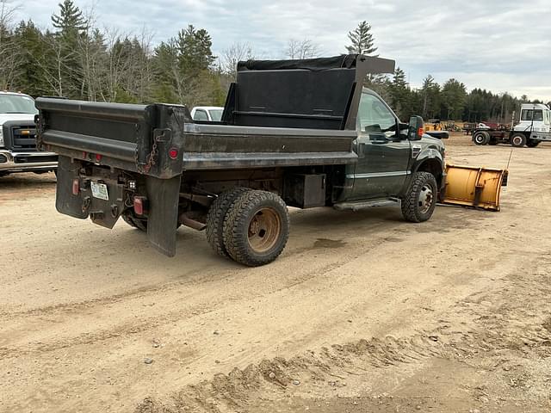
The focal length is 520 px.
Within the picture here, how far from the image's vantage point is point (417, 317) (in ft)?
15.1

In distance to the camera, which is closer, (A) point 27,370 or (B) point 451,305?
(A) point 27,370

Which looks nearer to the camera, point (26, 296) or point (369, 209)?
point (26, 296)

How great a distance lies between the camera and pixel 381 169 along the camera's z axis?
7387 mm

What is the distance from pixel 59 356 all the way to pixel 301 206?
363cm

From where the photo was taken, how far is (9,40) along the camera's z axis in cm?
3192

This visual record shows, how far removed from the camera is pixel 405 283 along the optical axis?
5453 mm

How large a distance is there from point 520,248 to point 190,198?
4.52m

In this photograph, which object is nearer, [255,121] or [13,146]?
[255,121]

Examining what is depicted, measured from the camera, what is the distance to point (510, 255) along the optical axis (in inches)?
263

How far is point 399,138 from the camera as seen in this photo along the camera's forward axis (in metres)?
7.66

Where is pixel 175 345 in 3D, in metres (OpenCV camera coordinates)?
(-0.75, 1.04, 3.92)

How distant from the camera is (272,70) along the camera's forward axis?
24.6ft

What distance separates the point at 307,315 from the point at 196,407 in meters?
1.63

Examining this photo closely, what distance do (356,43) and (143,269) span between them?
68.5 metres

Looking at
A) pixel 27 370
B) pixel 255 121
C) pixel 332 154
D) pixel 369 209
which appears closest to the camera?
pixel 27 370

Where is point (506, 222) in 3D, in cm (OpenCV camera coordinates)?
(392, 27, 884)

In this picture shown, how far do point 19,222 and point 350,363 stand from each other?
590 cm

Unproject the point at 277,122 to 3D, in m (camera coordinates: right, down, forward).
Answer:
(0.03, -1.19, 7.37)

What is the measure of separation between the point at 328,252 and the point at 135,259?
2.35 meters

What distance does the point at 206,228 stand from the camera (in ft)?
18.5

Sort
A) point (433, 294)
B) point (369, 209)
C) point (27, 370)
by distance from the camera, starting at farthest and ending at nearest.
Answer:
point (369, 209)
point (433, 294)
point (27, 370)

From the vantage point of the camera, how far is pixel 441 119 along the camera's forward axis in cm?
7569
